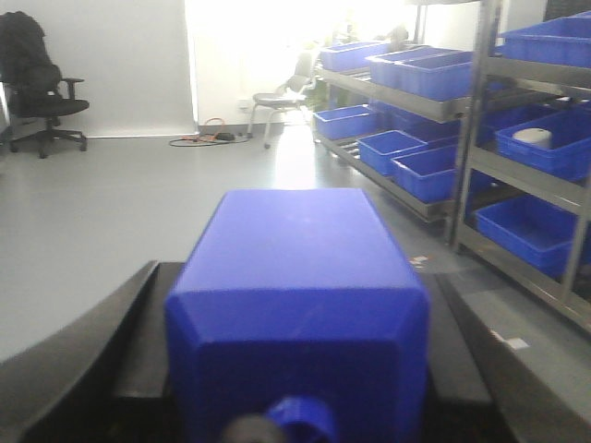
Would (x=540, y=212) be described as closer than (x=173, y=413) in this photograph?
No

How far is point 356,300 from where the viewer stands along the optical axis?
72 millimetres

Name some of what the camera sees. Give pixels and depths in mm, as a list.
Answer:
- white roll [533,138]: 1869 mm

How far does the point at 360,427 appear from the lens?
0.071 m

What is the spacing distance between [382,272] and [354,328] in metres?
0.014

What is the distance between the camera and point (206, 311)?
0.235 ft

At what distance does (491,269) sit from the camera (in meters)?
2.173

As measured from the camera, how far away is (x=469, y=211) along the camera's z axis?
2283mm

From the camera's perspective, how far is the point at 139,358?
0.081 meters

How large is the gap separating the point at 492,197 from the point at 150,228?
1841mm

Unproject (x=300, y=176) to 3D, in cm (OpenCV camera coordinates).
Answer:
(11.6, -17.9, 335.6)

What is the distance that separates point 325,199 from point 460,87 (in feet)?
7.670

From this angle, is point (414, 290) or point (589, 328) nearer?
point (414, 290)

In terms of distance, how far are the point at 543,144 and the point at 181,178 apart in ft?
7.490

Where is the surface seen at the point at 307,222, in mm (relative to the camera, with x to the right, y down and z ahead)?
(5, 5, 98)

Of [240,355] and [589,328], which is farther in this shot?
[589,328]

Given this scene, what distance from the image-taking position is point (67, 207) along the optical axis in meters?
2.785

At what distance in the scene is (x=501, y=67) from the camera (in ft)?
6.316
